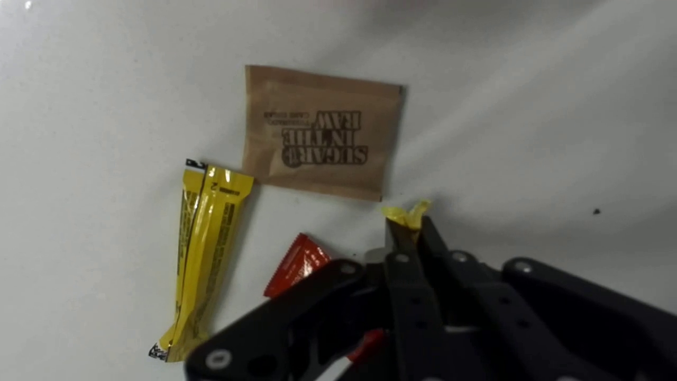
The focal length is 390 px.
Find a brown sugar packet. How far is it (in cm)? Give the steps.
Location: (323, 118)
Edge pixels: (247, 123), (392, 143)
Size in pixels = sqrt((392 - 247)^2 + (143 - 123)^2) = 146 px
Actual size: about 6.3 cm
Depth = focal length * actual size / size in pixels = 390 * 6.3 / 146 = 16.8 cm
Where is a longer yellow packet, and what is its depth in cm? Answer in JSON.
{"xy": [217, 188], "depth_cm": 17.2}
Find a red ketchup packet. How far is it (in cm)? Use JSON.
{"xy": [307, 257], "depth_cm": 18.3}
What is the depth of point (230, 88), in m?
0.16
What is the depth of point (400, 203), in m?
0.18
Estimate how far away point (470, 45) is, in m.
0.16
